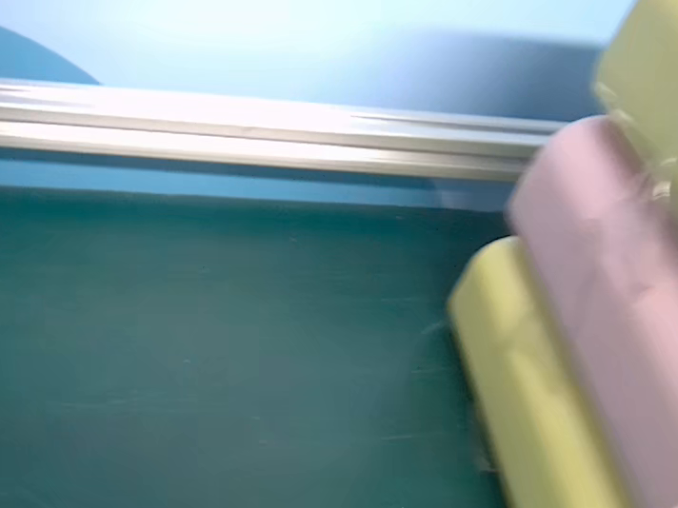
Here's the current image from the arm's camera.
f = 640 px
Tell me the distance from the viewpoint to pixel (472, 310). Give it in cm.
42.5 centimeters

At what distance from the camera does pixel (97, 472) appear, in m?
0.307 meters

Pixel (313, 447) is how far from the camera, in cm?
35.8 centimeters

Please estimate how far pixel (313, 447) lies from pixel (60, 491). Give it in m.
0.140 meters

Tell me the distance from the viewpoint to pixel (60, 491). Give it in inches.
11.5 inches

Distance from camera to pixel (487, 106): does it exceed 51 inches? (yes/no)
no

